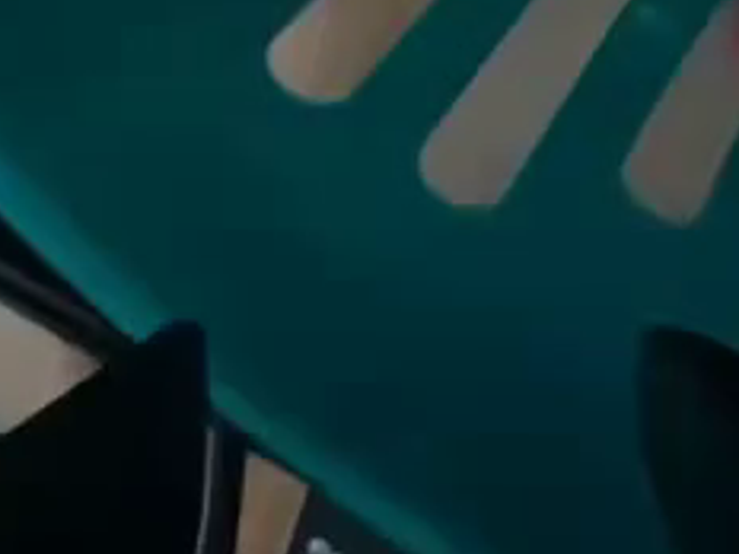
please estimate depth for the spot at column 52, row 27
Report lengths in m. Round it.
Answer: 0.13
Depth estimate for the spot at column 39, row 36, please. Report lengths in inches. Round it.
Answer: 5
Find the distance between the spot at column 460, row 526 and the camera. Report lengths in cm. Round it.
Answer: 13
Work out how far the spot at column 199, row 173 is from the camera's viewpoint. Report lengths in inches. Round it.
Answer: 6
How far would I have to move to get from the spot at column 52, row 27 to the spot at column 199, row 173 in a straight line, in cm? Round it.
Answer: 3
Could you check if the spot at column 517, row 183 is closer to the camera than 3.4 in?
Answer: no
